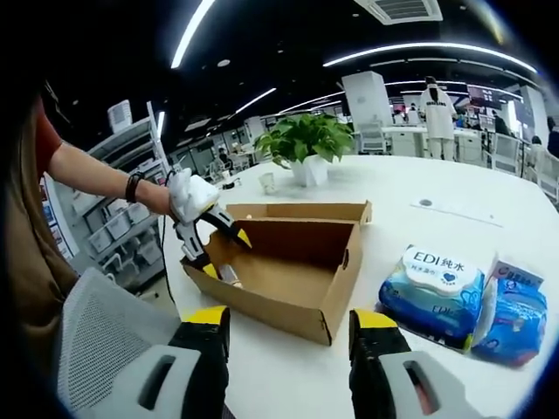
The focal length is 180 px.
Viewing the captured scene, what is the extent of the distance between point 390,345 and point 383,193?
1.802 ft

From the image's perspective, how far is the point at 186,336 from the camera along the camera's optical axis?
69 millimetres

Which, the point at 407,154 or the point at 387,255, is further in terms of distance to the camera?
the point at 407,154

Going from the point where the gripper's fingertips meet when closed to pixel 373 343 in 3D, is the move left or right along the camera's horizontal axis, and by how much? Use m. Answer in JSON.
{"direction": "right", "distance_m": 0.027}

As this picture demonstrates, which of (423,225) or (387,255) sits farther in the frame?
(423,225)

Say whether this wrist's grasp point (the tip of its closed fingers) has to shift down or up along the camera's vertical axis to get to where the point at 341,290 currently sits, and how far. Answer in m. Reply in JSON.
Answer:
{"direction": "down", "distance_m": 0.021}

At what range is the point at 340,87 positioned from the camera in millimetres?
4522

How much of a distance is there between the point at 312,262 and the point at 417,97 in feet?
21.281

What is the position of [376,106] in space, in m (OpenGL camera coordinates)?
(2.392, 3.256, -3.909)

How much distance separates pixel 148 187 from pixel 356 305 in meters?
0.409

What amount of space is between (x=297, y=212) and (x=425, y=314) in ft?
1.265

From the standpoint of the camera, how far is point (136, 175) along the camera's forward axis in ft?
0.875

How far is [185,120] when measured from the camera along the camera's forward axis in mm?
3920

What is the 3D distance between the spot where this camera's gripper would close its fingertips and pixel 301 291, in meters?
0.171

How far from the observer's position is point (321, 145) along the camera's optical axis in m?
0.611

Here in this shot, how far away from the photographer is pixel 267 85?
3943mm

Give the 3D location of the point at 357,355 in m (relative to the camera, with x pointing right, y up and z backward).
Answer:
(0.032, -0.060, -0.065)

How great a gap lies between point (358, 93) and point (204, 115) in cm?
445.1

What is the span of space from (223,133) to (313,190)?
19.562ft

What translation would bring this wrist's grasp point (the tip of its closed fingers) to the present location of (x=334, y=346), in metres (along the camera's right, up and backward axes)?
(0.046, -0.098, -0.063)

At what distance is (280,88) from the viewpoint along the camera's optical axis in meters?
4.289

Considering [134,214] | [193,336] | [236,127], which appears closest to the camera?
[193,336]

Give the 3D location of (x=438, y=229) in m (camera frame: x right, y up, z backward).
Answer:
(0.328, -0.009, -0.307)

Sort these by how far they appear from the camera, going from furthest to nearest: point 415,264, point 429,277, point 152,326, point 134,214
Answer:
1. point 134,214
2. point 152,326
3. point 415,264
4. point 429,277

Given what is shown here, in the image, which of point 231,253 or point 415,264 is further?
point 231,253

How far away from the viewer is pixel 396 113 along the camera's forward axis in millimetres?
4119

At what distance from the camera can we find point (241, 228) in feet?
1.311
